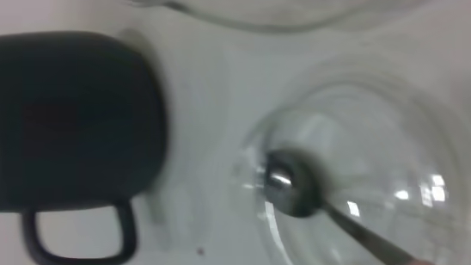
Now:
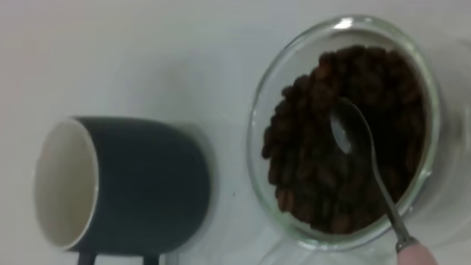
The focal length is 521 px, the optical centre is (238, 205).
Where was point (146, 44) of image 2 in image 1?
out of view
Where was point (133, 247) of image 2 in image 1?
[79, 188]
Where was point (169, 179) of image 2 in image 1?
[95, 89]
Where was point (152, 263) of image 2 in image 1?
[125, 210]
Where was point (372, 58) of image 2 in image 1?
out of view
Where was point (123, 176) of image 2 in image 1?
[22, 93]
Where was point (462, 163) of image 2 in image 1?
out of view
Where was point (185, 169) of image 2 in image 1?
[116, 75]
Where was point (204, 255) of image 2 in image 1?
[181, 183]
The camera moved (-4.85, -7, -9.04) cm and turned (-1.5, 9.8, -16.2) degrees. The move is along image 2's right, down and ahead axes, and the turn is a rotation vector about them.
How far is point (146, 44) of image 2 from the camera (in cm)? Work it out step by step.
Match in image 1: out of view, so can't triangulate
Depth ≈ 42.0 cm
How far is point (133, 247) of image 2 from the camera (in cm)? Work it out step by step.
Match in image 1: (79, 188)
Lens distortion: small
With the camera's turn undone = (79, 188) rotated by (1.5, -9.8, 16.2) degrees = (-10, 113)
Shift in x = -10 - 133 = -143 px
Pixels from centre = -10 - 238 = -248 px
Depth = (focal length * move right - pixels from centre * move ahead) / shift = (521 * (-4.85) - (-248) * (-9.04)) / (-143) = (-2526.85 - 2241.92) / (-143) = -4768.77 / (-143) = 33.3 cm
